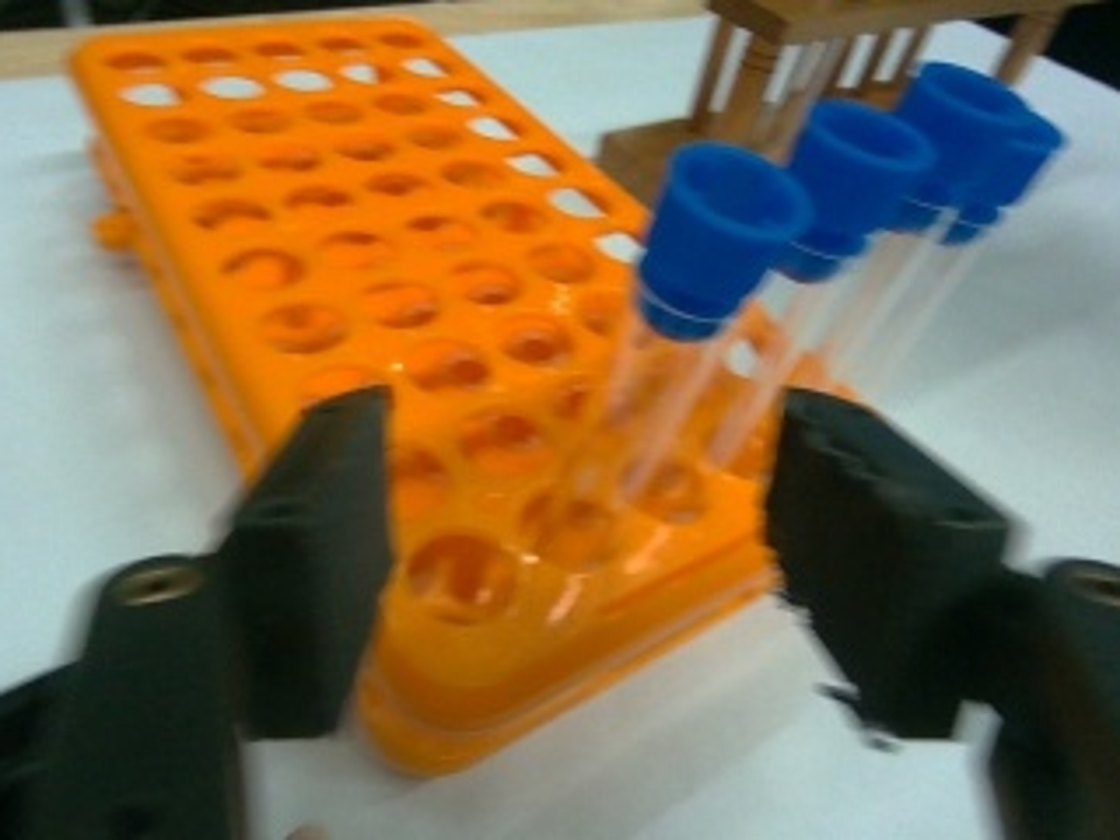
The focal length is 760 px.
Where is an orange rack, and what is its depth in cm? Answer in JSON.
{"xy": [372, 232], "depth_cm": 18.9}
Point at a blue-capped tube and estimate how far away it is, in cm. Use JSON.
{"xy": [750, 232], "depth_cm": 7.9}
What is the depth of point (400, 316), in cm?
17.4
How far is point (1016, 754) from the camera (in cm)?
6.4
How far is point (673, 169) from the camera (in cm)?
8.3
